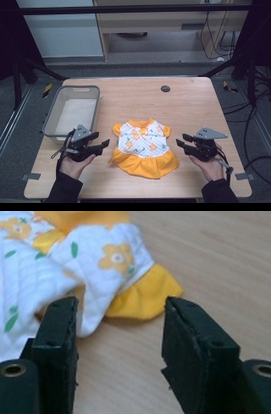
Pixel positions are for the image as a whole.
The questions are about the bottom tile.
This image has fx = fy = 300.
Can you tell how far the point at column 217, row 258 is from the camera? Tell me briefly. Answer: It's 26.1 centimeters away.
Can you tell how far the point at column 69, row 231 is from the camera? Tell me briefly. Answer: It's 25.6 centimeters away.
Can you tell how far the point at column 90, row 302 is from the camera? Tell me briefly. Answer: It's 20.3 centimeters away.
